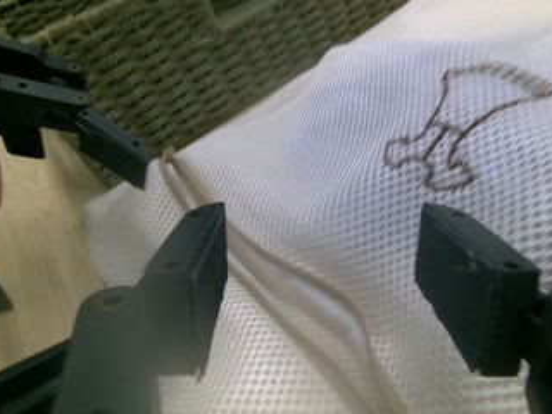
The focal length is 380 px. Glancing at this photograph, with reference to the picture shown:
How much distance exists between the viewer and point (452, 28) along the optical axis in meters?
0.325

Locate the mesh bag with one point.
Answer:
(338,173)

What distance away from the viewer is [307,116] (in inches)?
9.96

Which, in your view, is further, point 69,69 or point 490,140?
point 69,69

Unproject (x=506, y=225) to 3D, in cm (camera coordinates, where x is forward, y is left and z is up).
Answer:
(13.5, -8.5, -0.7)

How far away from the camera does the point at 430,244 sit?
0.300ft

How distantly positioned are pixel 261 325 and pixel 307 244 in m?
0.044

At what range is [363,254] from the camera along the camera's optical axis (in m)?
0.162

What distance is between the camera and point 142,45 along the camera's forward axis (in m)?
0.283

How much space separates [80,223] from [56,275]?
0.048 m

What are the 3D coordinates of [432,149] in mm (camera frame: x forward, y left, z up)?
(167, -71, 26)

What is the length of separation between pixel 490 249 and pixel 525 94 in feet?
0.406

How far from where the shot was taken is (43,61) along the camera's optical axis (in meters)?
0.192

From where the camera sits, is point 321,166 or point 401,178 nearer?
point 401,178

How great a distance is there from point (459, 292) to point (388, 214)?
8.7 centimetres

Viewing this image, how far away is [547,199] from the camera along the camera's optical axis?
0.132 meters

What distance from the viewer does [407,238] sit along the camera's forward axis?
155 mm

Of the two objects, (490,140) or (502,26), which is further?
(502,26)
